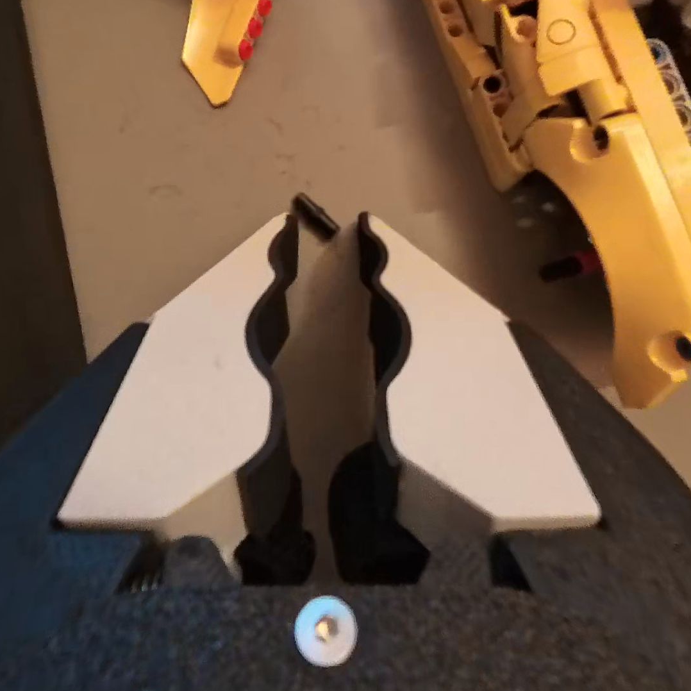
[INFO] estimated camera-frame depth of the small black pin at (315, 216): 0.15 m.
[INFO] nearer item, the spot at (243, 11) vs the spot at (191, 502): The spot at (191, 502).
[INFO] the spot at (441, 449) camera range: 0.07 m.
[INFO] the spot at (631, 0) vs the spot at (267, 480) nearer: The spot at (267, 480).
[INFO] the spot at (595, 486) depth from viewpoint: 0.07 m.
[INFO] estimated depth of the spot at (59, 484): 0.07 m.
